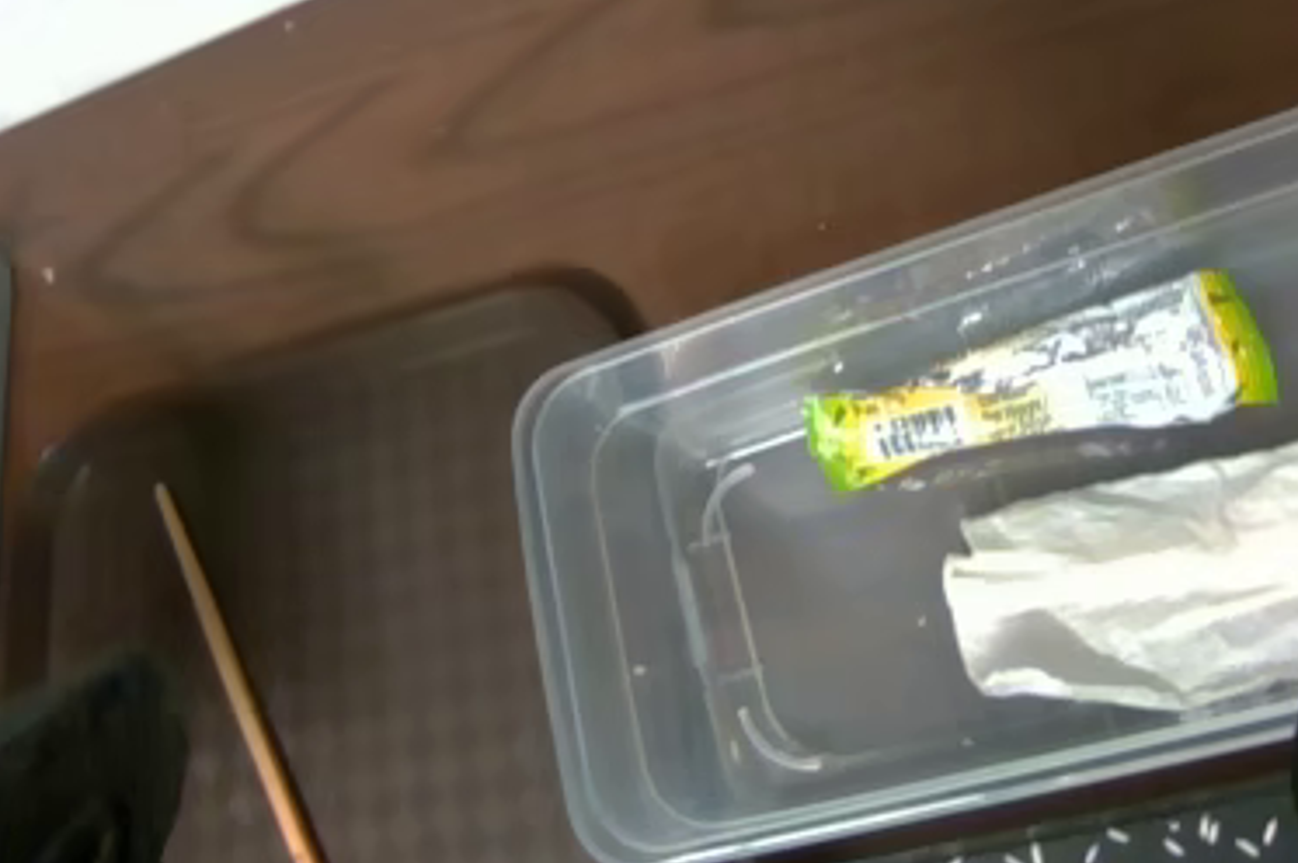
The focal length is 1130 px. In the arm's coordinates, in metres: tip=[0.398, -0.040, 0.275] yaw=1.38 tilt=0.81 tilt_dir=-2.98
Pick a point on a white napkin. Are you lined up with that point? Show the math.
White napkin: pixel (1157, 593)
Spot straight below the gripper: (1037, 722)
Offset right in the image ≈ 0.037 m
Offset up in the image ≈ 0.035 m
Image right, in the arm's axes = (cos(yaw), sin(yaw)) = (cos(1.38), sin(1.38)) = (0.190, 0.982)
Image up, in the arm's axes = (-sin(yaw), cos(yaw)) = (-0.982, 0.190)
Move = offset right × image right + offset up × image up = 0.037 × (0.190, 0.982) + 0.035 × (-0.982, 0.190) = (-0.027, 0.043) m
New position = tip + move = (0.398, -0.040) + (-0.027, 0.043) = (0.371, 0.003) m
Distance to move = √((-0.027)² + 0.043²) = 0.051 m
Lined up (within 0.02 m)? 0.051 ≥ 0.02, so no
